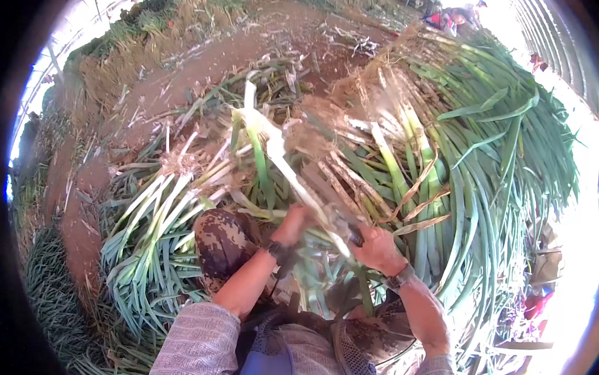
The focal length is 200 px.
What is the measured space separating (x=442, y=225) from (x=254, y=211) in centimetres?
73.3

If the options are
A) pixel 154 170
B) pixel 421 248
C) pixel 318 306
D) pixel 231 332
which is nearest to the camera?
pixel 231 332

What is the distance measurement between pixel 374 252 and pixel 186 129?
119.1cm

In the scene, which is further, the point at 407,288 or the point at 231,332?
the point at 407,288

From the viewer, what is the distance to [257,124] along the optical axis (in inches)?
17.85

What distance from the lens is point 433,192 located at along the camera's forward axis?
1.413 ft

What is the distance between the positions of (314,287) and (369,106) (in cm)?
73.4

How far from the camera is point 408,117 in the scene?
0.452 m

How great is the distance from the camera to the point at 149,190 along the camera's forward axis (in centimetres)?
69.8

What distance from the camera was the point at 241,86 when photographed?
45.03 inches

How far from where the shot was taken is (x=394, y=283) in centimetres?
33.7

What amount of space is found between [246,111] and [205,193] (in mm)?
437

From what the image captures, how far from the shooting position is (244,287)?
0.359 metres

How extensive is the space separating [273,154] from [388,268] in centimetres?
36.6

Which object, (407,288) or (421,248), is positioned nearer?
(407,288)

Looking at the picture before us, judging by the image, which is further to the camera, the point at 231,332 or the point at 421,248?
the point at 421,248

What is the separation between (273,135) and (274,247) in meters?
0.262

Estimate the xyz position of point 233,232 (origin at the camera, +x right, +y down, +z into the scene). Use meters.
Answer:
(-0.149, 0.098, 0.419)

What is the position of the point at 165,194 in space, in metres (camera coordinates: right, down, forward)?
(-0.549, 0.025, 0.679)

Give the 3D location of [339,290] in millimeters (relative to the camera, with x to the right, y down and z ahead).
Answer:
(172, 452, 780)

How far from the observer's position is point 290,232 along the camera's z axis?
0.466 meters

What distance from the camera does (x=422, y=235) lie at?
0.444 meters

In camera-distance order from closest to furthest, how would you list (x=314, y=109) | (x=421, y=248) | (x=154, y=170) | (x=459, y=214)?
(x=459, y=214) → (x=421, y=248) → (x=314, y=109) → (x=154, y=170)
